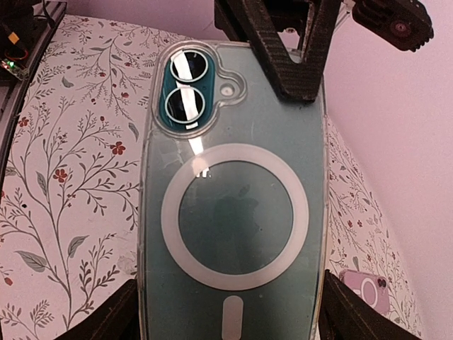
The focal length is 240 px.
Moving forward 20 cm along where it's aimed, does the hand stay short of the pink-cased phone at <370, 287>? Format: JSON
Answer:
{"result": false}
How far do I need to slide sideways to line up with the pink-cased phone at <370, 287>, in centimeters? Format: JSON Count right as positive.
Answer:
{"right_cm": 24.6}
